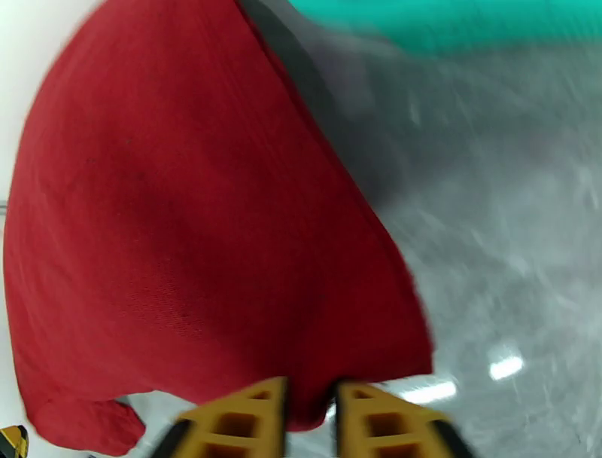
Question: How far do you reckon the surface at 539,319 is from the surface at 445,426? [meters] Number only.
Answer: 0.143

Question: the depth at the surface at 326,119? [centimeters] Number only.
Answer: 19.5

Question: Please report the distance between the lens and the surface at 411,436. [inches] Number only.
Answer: 2.2

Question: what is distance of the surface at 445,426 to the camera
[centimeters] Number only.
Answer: 5.6

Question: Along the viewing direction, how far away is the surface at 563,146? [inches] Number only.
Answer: 5.4

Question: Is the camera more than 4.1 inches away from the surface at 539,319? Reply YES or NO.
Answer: YES

